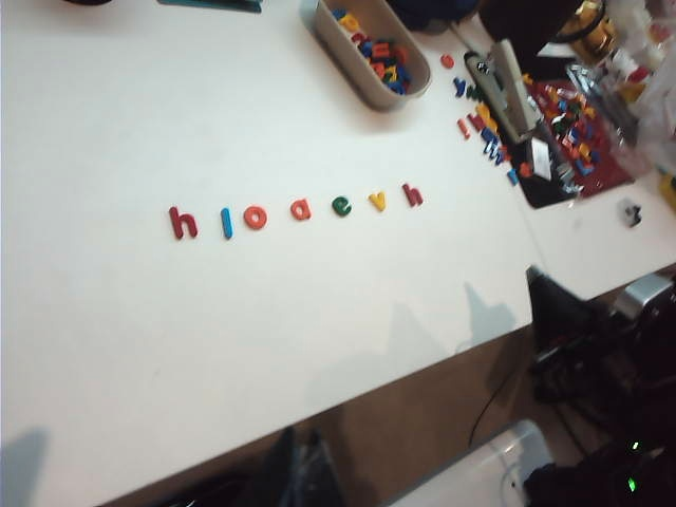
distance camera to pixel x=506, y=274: 681mm
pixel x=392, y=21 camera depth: 670mm
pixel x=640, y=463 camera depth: 447mm
